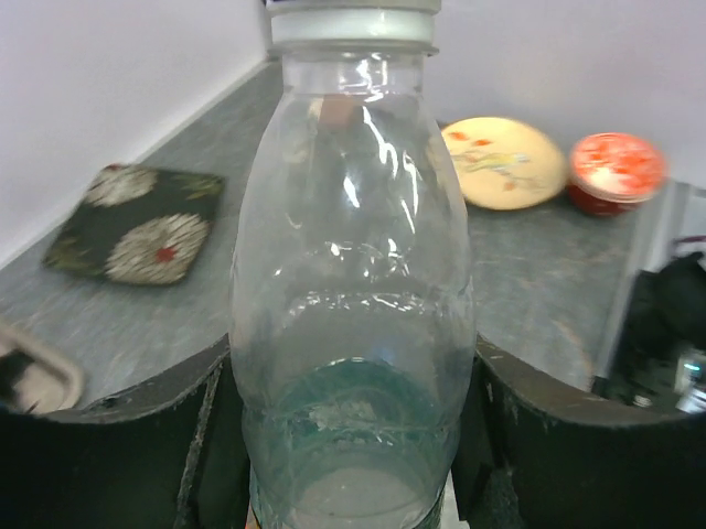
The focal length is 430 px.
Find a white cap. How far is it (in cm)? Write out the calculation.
Position in the image: (300, 21)
Edge pixels: (271, 23), (432, 23)
Span in the image = 432 - 271 = 161 px
Real span ~ 2.9 cm
Distance from the camera = focal length * real span / span in the image = 430 * 2.9 / 161 = 7.7 cm
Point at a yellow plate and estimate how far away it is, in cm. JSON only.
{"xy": [511, 168], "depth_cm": 66.1}
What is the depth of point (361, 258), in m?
0.078
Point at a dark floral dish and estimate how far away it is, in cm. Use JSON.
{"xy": [138, 228], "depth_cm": 59.0}
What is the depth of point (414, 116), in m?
0.083
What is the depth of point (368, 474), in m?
0.083
